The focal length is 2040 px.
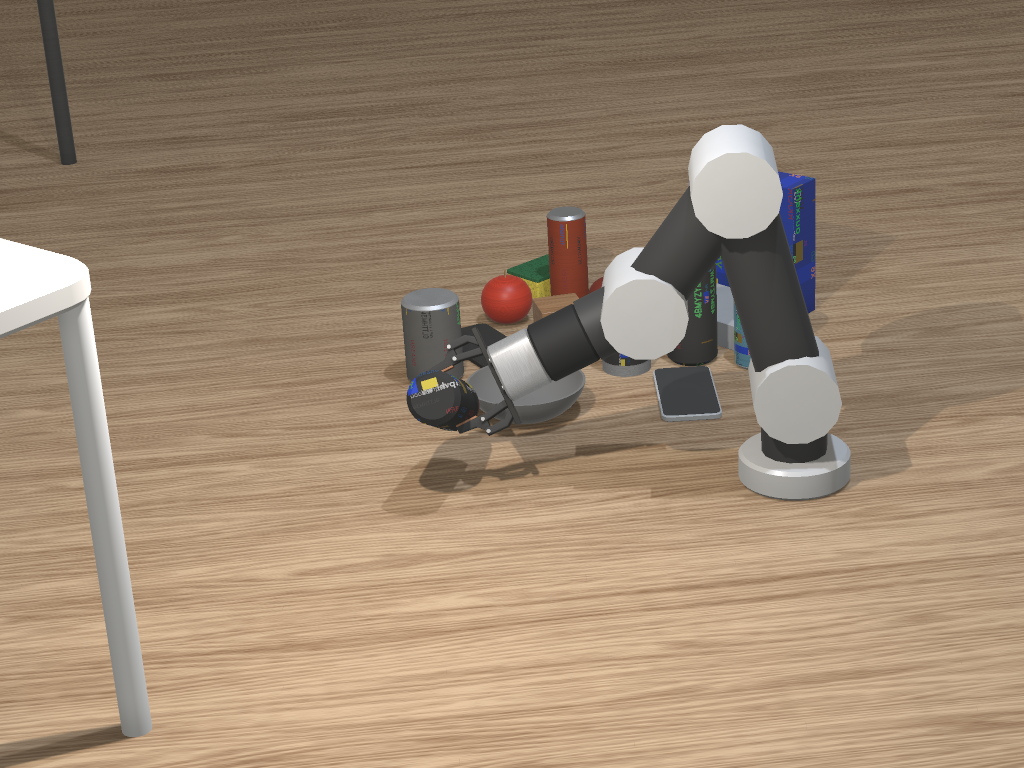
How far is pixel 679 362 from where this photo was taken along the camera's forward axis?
261.3cm

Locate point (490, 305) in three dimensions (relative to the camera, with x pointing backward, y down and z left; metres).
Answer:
(-2.756, -0.106, 0.029)

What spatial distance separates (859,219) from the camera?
3.103 meters

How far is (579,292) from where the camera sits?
281.7 cm

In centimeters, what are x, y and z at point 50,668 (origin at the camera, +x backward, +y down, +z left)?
(-200.7, 28.0, 45.5)

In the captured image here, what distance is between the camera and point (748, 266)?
2.169 meters

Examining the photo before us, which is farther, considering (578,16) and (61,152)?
(578,16)

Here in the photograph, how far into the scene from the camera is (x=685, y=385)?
2.538 m

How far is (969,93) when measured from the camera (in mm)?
3707

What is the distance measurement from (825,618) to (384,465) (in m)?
0.613

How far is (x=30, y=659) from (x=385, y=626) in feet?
1.160

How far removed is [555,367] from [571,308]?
0.222 ft

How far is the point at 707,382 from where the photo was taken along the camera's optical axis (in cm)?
254.3

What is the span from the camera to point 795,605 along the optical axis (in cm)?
203.8

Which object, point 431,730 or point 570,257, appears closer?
point 431,730

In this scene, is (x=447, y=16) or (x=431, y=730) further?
(x=447, y=16)

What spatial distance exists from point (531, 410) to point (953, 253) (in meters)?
0.830

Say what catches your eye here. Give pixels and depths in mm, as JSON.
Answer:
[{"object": "phone", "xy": [686, 394], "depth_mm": 2513}]
